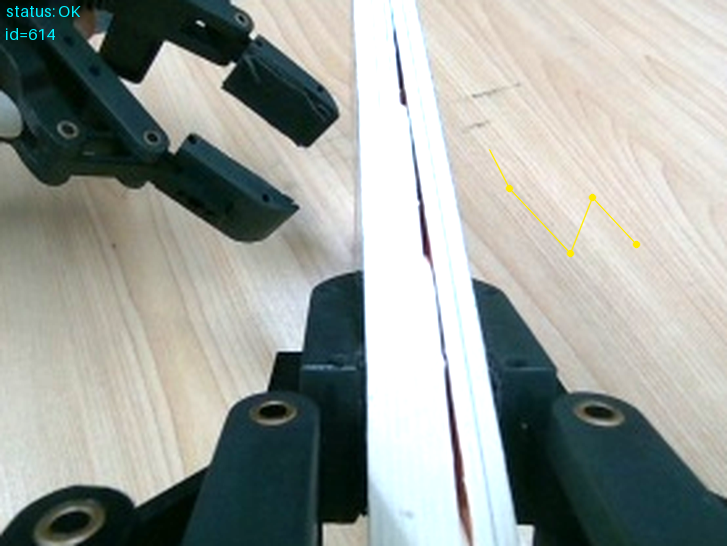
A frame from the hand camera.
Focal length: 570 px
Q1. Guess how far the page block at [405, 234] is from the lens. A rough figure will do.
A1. ~4 in

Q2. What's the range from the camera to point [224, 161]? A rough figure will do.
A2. ~7 in

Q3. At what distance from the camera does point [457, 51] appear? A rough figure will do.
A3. ~13 in

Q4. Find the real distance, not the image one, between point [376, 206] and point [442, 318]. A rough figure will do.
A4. ~1 in

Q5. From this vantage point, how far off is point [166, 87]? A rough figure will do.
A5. ~12 in

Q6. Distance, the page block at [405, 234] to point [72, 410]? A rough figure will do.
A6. ~6 in

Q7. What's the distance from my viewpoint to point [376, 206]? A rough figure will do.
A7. ~4 in

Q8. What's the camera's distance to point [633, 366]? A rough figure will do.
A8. ~8 in

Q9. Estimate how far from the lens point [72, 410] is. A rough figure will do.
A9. ~8 in

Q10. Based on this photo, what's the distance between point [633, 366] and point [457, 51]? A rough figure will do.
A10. ~8 in

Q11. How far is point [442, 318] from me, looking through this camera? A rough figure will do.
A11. ~3 in

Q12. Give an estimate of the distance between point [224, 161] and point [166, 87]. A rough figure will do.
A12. ~6 in

